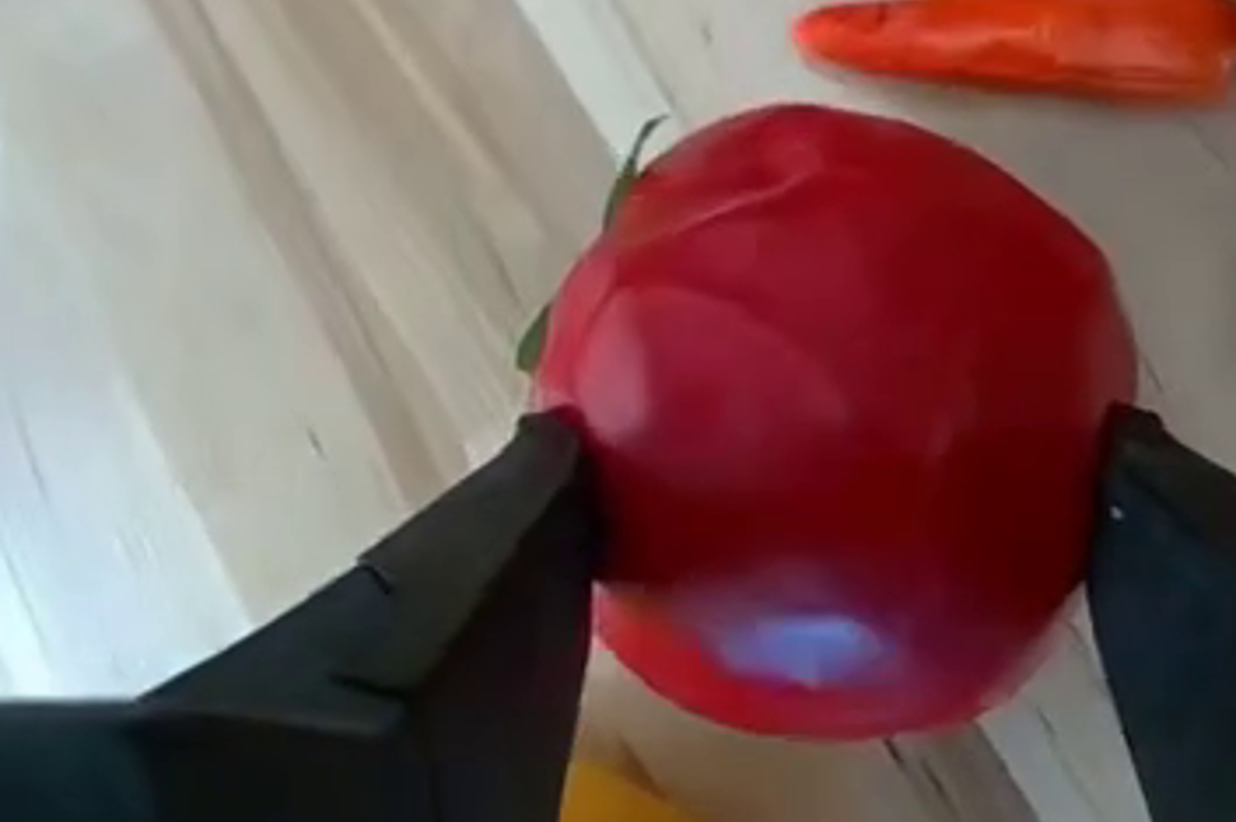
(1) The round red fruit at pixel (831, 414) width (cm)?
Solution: 5.0 centimetres
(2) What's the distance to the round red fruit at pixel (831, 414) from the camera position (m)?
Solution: 0.090 metres
